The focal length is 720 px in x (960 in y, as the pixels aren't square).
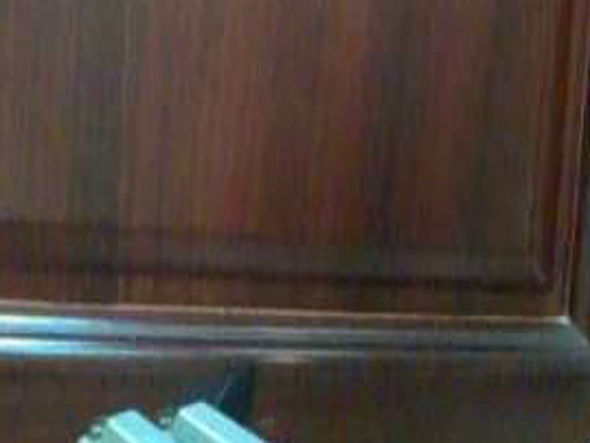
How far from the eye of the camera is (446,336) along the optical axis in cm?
32.9

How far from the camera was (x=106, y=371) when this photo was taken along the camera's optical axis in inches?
12.50

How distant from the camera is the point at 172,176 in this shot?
1.027ft

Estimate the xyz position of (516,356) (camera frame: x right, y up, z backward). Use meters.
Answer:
(0.107, -0.048, -0.331)

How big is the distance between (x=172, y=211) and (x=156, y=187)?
10 millimetres

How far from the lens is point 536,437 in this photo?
33.7 centimetres

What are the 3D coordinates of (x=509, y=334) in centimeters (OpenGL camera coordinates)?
(10.3, -4.0, -33.1)

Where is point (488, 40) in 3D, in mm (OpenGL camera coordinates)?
(90, 63, -315)

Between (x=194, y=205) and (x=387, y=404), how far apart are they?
0.111 m

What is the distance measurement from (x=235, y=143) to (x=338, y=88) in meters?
0.049

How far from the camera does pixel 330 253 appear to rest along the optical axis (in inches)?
12.74

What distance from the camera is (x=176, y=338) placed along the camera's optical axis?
31.9cm

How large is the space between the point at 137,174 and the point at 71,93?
0.036m

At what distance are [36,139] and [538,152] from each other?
22.2cm

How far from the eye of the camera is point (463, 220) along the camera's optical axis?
0.326m

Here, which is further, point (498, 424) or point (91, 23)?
point (498, 424)

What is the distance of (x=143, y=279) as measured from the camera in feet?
1.047

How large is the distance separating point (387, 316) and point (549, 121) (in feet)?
0.340

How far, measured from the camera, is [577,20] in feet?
1.036

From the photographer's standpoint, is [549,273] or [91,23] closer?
[91,23]
